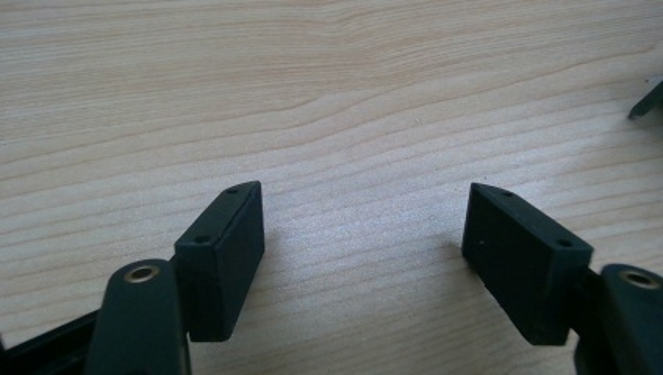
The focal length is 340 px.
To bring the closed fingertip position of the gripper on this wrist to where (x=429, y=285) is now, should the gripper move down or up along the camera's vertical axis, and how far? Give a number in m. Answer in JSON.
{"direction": "down", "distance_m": 0.023}

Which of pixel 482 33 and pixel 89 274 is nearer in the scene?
pixel 89 274

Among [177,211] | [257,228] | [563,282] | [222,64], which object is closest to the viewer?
[563,282]

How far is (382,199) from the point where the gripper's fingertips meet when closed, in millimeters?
12

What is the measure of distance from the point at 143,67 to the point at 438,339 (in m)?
0.161

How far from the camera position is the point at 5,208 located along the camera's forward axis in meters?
0.118

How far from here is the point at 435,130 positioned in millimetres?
136

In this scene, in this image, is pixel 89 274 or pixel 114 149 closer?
pixel 89 274

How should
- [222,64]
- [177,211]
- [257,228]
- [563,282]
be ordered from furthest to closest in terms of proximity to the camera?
[222,64] → [177,211] → [257,228] → [563,282]

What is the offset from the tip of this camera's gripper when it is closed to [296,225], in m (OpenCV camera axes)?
(-0.022, 0.006, 0.003)

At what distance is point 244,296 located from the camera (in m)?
0.080

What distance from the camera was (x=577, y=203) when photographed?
121 millimetres

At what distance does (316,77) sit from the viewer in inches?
5.86

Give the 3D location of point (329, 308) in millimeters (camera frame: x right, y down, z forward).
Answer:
(-1, 37, 104)

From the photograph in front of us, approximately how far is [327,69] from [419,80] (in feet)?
0.134

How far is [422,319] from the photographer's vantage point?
10.2 cm

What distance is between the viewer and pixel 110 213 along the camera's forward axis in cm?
11.8

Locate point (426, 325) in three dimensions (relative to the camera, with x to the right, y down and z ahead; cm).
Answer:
(2.8, 4.1, 10.1)

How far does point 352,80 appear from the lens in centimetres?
14.8

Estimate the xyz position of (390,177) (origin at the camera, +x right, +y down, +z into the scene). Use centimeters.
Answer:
(2.2, -0.4, 12.6)

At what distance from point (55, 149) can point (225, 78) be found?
2.80 inches

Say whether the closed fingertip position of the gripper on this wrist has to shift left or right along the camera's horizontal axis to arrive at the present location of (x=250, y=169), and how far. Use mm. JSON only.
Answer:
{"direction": "left", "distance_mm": 40}

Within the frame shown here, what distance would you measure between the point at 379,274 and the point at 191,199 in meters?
0.070

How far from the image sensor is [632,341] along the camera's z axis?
0.049 metres

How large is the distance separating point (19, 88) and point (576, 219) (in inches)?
8.98

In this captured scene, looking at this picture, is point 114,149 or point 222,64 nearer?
point 114,149
